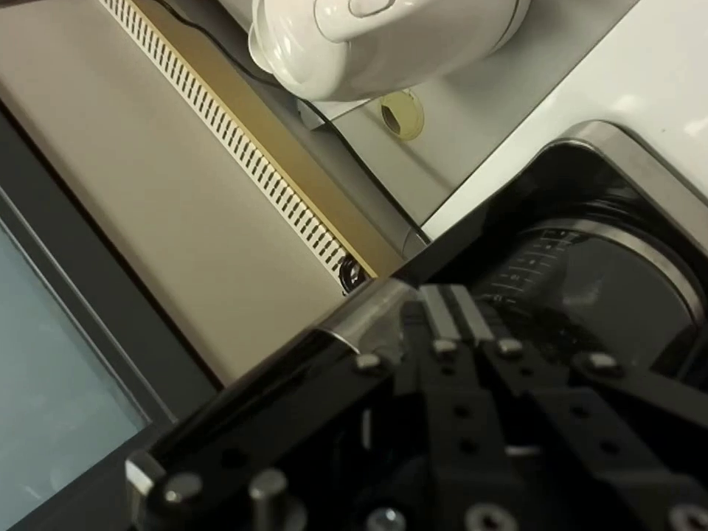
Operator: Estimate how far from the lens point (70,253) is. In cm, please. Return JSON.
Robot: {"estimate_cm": 61.2}
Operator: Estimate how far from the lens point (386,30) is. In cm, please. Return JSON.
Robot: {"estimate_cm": 38.8}
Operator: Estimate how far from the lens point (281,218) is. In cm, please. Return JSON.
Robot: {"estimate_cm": 71.0}
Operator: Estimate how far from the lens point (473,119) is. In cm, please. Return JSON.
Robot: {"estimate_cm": 61.0}
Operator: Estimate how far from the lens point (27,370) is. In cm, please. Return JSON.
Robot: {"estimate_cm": 63.7}
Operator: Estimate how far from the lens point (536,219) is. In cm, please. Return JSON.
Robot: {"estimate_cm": 37.4}
